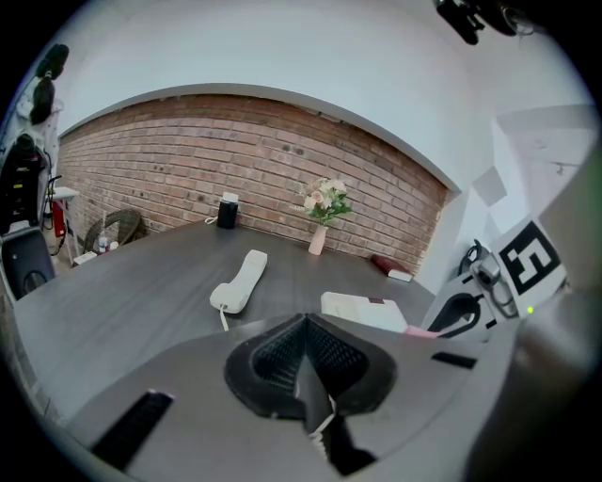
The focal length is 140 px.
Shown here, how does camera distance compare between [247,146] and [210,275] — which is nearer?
[210,275]

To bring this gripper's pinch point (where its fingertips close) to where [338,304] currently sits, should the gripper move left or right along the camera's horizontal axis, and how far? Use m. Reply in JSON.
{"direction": "right", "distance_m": 0.047}

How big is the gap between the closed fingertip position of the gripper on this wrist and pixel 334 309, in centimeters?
10.8

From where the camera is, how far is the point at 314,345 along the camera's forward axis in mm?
90

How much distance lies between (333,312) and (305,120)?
2.728 ft

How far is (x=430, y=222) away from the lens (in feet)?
2.655

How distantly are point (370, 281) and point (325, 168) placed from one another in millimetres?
575

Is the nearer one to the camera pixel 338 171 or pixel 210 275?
pixel 210 275

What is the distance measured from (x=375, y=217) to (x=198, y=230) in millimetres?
889

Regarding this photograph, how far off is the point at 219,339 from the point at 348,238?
78.9 centimetres

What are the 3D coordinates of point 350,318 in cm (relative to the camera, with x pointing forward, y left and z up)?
(19.1, -7.0, -11.4)

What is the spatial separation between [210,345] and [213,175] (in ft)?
2.703

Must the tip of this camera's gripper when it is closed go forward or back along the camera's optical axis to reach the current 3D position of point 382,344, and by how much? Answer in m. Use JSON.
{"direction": "back", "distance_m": 0.052}

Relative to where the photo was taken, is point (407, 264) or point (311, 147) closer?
point (311, 147)

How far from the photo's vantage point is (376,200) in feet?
2.428

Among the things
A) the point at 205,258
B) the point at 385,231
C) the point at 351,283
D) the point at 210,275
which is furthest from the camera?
the point at 385,231

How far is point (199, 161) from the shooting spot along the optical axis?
601mm

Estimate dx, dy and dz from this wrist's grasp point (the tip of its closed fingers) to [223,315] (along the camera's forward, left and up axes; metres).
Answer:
(0.046, 0.111, -0.042)

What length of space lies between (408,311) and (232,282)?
49.9 cm

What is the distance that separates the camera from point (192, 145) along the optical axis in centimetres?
56.9

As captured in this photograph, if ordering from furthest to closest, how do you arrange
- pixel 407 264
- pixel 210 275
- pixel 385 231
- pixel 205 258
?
pixel 407 264, pixel 385 231, pixel 205 258, pixel 210 275

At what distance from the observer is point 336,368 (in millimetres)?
68

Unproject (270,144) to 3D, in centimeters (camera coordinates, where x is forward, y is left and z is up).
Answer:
(61.8, 16.7, 49.2)

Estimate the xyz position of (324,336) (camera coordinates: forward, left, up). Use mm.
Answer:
(81, -14, -61)

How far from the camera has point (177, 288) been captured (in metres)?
0.200

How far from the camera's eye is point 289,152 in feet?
2.092

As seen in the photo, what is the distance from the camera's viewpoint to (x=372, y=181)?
70.8 cm
